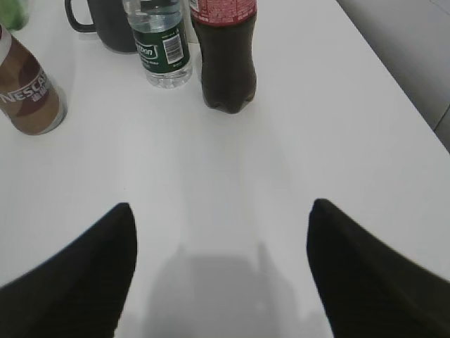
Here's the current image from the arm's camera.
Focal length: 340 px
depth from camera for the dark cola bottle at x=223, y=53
303 mm.

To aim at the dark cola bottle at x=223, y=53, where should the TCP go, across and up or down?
Right: 5 mm; up: 30 mm.

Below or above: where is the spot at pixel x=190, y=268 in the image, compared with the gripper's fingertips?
Below.

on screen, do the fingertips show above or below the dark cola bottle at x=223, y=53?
Below.

